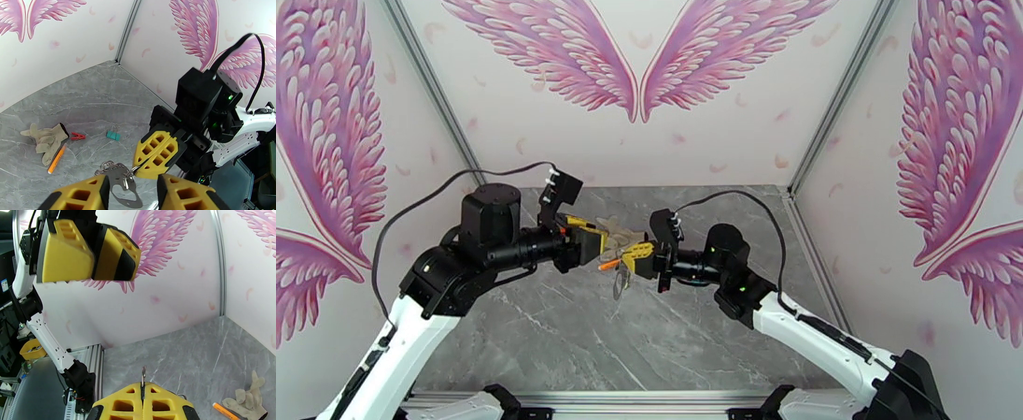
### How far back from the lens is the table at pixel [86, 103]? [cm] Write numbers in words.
Sixty-three centimetres.

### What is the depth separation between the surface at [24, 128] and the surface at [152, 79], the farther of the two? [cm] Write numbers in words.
Forty-five centimetres.

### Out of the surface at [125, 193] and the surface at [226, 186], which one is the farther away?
The surface at [226, 186].

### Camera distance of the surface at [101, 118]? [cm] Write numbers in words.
Sixty-one centimetres.

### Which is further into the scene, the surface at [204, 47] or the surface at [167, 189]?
The surface at [204, 47].

